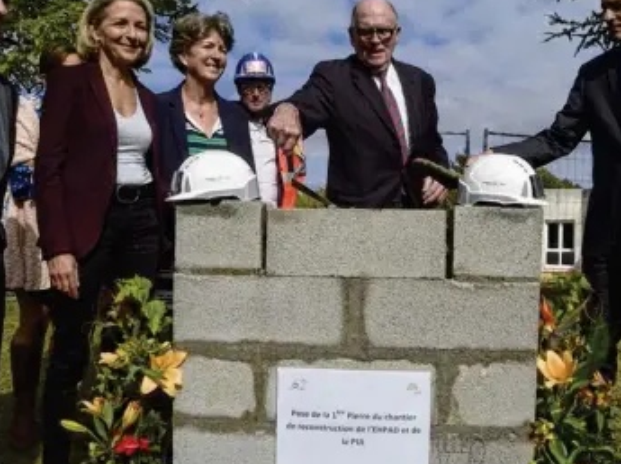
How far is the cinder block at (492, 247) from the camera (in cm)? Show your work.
Edges: (452, 243), (542, 243)
Actual size ≈ 28.9 cm
Size in the image = 542 - 452 = 90 px
Focal length ≈ 790 px
Depth = focal length * actual size / size in the image = 790 * 28.9 / 90 = 253.7 cm
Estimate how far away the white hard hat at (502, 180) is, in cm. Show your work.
Edges: (458, 199), (547, 201)
Actual size ≈ 28.7 cm
Size in the image = sqrt((547 - 458)^2 + (201 - 199)^2) = 89 px
Depth = focal length * actual size / size in the image = 790 * 28.7 / 89 = 254.8 cm
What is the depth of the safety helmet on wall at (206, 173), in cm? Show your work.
Edges: (172, 178), (256, 177)
Actual size ≈ 27.9 cm
Size in the image = sqrt((256 - 172)^2 + (178 - 177)^2) = 84 px
Depth = focal length * actual size / size in the image = 790 * 27.9 / 84 = 262.4 cm
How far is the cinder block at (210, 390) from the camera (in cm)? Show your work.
Edges: (174, 401), (255, 401)
Actual size ≈ 27.4 cm
Size in the image = 255 - 174 = 81 px
Depth = focal length * actual size / size in the image = 790 * 27.4 / 81 = 267.2 cm
